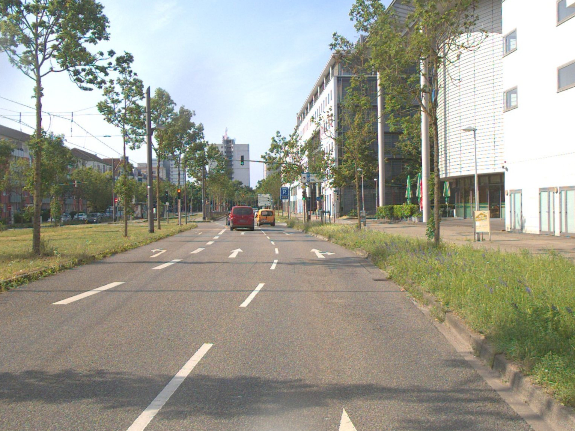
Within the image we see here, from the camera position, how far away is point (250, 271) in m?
14.5

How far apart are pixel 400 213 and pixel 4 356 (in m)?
50.6

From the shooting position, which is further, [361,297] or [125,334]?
[361,297]

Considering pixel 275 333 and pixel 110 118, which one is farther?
pixel 110 118

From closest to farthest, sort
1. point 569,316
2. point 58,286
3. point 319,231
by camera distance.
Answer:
point 569,316
point 58,286
point 319,231

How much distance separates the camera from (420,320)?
8126 millimetres

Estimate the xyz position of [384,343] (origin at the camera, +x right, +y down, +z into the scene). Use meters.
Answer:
(1.09, 1.36, 6.75)

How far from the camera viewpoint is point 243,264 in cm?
1624

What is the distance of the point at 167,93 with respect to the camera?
43.0m

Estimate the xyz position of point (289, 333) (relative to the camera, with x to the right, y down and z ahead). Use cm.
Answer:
(2, 136, 733)

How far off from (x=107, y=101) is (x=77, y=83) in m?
13.3

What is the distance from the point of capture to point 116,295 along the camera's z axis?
10.6m

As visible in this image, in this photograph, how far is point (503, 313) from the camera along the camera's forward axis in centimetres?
692

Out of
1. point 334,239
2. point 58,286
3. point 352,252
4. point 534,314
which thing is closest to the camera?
point 534,314

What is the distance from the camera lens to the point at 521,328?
6.08m

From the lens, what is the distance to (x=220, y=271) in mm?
14621

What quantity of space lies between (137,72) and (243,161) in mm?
22805

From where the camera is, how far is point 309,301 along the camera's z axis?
32.1 feet

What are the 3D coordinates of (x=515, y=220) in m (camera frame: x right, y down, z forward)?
(12.20, 0.23, 32.15)

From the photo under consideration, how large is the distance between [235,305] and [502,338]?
4560 mm

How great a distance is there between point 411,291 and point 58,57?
1383 cm

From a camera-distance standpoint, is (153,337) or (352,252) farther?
(352,252)

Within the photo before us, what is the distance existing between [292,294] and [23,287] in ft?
16.6
